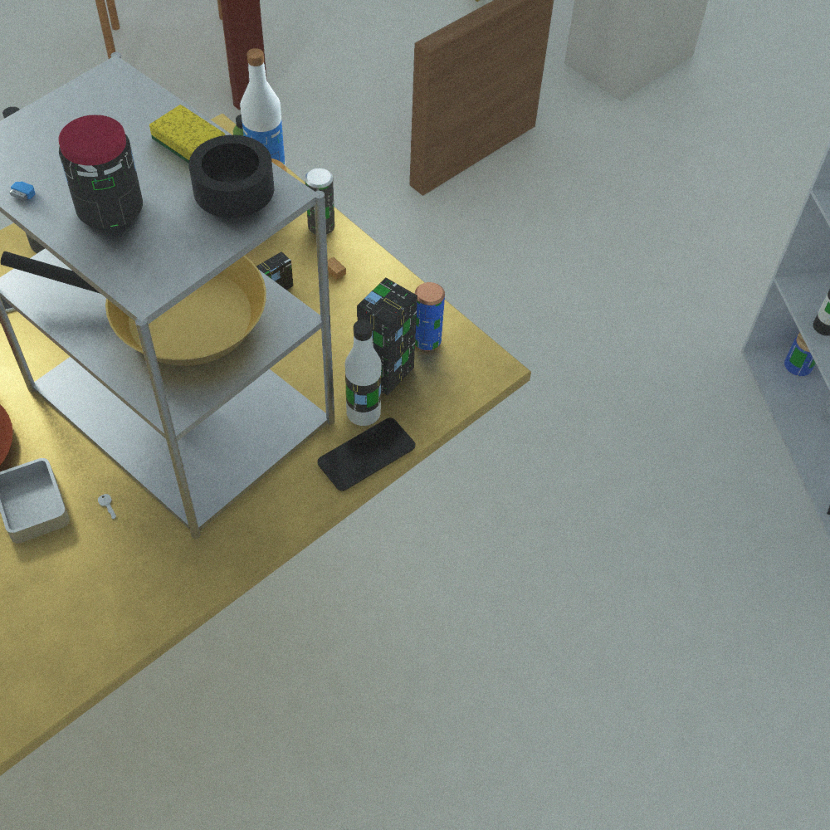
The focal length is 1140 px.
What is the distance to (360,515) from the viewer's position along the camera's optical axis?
290.5cm

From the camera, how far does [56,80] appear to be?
3860mm

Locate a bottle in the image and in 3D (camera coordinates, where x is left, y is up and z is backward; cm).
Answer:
(363,378), at (8.5, 6.1, -186.3)

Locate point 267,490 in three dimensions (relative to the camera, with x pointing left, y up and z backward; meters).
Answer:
(0.245, -0.125, -1.893)

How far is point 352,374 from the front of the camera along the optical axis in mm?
1865

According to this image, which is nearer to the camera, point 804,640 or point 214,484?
point 214,484

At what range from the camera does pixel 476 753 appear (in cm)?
255.6

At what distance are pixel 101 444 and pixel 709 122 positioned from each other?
266.1 centimetres

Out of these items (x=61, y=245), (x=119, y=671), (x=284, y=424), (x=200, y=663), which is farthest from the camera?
(x=200, y=663)

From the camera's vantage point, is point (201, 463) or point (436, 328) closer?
point (201, 463)

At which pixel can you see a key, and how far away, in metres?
(107,504), 1.863 metres

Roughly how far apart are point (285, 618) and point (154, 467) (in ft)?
3.07

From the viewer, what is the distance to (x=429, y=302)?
6.456ft

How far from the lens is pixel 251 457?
1913 mm

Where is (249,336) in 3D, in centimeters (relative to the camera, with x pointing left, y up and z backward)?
(25.2, 11.9, -173.1)

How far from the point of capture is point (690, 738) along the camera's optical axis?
8.502ft

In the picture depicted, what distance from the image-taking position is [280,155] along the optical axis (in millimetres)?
2259

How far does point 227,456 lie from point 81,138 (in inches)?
25.89

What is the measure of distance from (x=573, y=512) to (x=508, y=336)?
23.61 inches
